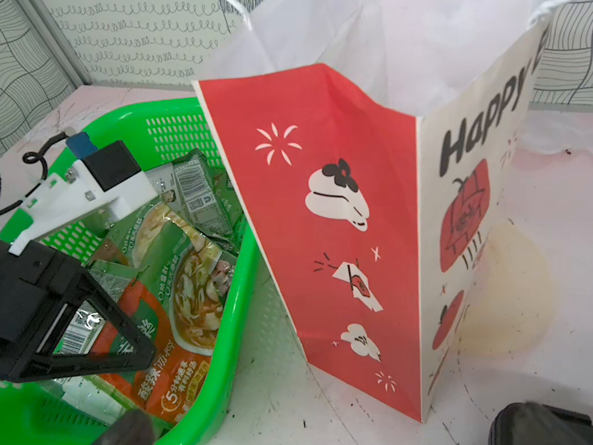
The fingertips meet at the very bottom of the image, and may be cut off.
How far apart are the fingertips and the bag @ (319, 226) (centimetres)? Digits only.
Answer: 12.3
